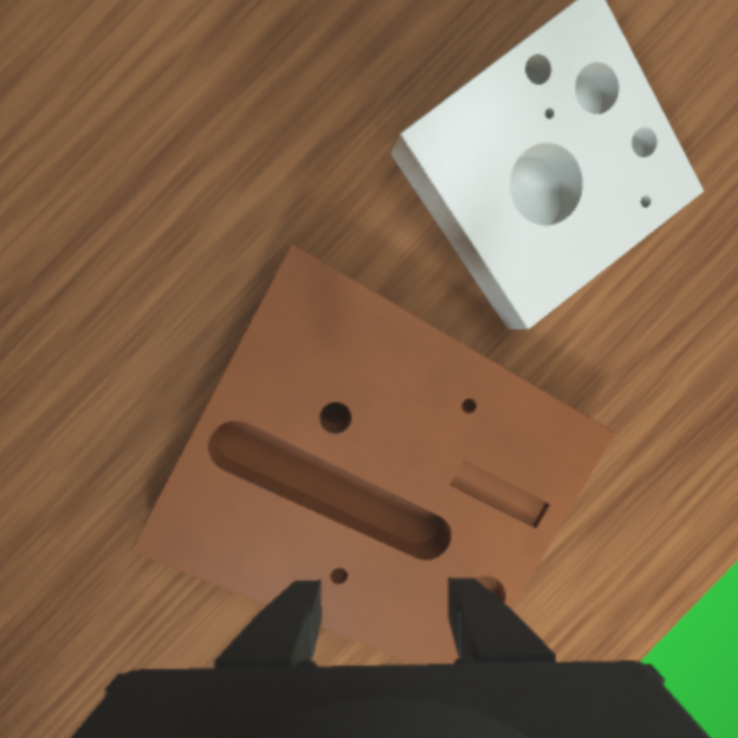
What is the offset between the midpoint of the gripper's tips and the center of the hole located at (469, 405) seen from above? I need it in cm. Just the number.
7

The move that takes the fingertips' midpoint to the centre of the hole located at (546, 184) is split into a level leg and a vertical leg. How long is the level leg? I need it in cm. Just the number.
18

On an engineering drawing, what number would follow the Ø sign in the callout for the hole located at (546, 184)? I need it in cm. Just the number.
4

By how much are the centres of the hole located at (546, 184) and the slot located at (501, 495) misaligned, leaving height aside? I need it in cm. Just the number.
16

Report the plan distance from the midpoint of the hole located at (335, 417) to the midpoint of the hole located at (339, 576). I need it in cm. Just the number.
8

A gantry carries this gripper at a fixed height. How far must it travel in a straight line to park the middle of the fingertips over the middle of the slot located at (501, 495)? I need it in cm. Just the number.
7

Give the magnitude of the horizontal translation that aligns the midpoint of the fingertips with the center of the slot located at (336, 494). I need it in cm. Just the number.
1

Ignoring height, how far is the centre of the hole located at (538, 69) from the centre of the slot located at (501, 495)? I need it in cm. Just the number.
21

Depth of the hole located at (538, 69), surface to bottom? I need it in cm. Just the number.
1

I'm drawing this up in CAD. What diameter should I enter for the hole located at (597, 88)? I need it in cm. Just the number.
2

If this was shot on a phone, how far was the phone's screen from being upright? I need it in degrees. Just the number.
81

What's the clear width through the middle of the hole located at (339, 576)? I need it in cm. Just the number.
1

